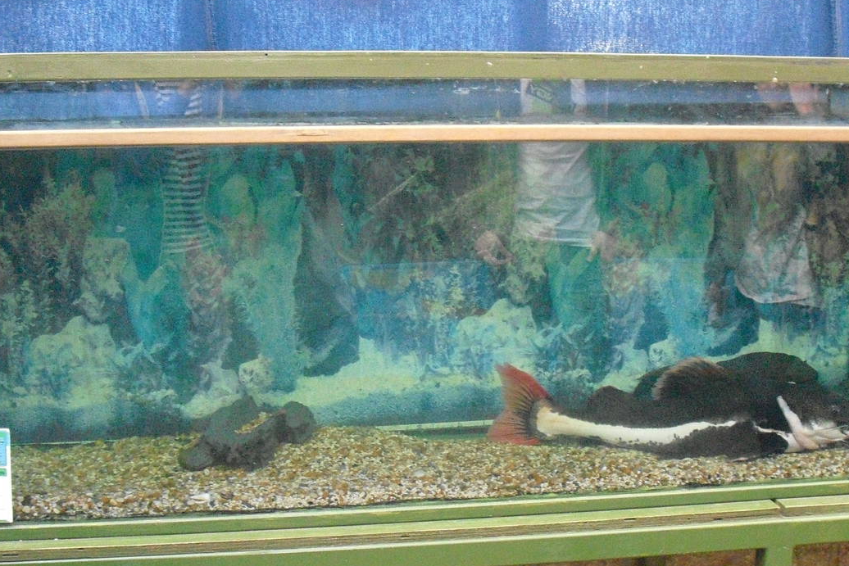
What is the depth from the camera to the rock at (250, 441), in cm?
240.9
